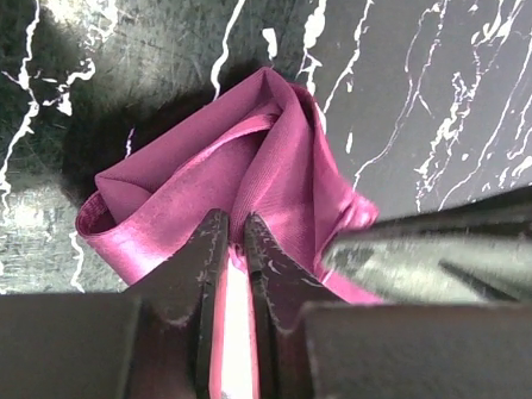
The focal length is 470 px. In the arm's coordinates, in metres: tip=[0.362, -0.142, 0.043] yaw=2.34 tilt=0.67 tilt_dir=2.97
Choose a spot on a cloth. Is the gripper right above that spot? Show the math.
Cloth: pixel (251, 153)
Going straight down, the gripper lands at: (238, 222)
Offset right in the image ≈ 0.012 m
Offset up in the image ≈ 0.018 m
Image right, in the arm's axes = (cos(yaw), sin(yaw)) = (cos(2.34), sin(2.34)) = (-0.696, 0.718)
Image up, in the arm's axes = (-sin(yaw), cos(yaw)) = (-0.718, -0.696)
Move = offset right × image right + offset up × image up = 0.012 × (-0.696, 0.718) + 0.018 × (-0.718, -0.696) = (-0.021, -0.004) m
New position = tip + move = (0.362, -0.142) + (-0.021, -0.004) = (0.341, -0.146) m
Length of the move = √((-0.021)² + (-0.004)²) = 0.021 m
Lined up (within 0.02 m)? 0.021 ≥ 0.02, so no
